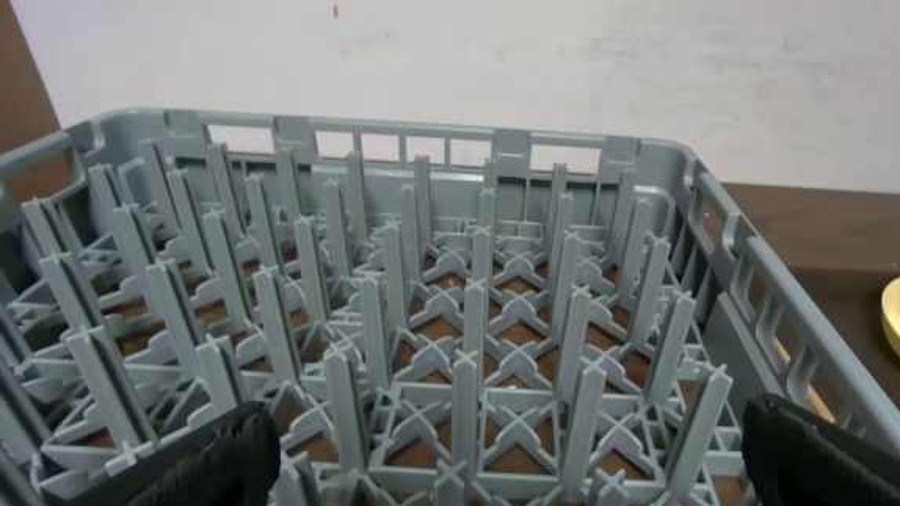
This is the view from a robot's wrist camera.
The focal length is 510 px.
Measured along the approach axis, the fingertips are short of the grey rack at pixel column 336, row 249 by two hundred sixty-four millimetres.
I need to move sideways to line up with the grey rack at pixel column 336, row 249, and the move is one hundred twenty-five millimetres left.
